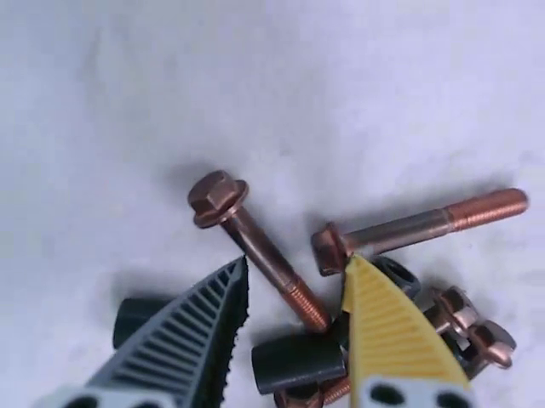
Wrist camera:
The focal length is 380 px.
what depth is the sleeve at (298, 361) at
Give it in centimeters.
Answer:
Maybe 14.3 centimeters.
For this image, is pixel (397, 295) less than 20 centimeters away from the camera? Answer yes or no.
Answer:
Yes
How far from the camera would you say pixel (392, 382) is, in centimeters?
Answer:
Somewhere near 7.8 centimeters.
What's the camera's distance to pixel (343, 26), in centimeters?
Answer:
About 11.3 centimeters from the camera.
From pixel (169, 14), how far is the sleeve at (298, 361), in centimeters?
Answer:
I'd say 12.4 centimeters.
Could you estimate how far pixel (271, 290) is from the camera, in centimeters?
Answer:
Roughly 14.5 centimeters from the viewpoint.
